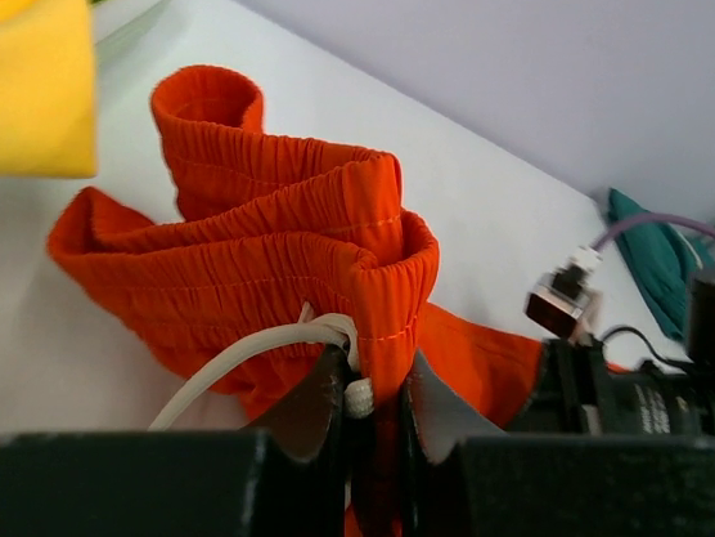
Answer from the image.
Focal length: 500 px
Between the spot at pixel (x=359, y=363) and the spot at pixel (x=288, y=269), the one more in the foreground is the spot at pixel (x=359, y=363).
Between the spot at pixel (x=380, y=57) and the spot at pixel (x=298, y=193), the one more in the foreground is the spot at pixel (x=298, y=193).
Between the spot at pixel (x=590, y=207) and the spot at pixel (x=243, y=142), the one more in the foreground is the spot at pixel (x=243, y=142).
